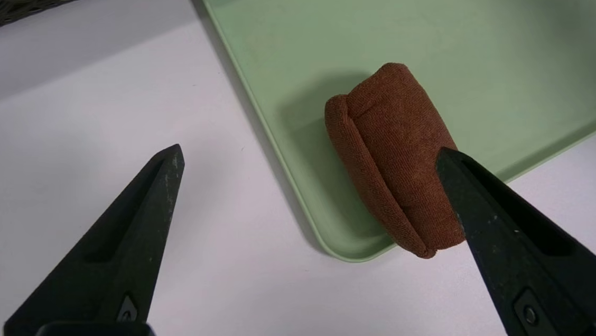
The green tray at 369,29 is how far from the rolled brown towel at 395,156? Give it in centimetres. About 13.0cm, straight-line.
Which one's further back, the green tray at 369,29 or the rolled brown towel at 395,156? The green tray.
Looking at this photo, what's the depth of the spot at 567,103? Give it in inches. It's roughly 12.5in from the lens.
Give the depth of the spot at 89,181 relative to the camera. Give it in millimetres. 242mm.
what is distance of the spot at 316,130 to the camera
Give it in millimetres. 274mm, roughly.
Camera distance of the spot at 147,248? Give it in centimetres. It's 8.6cm away.
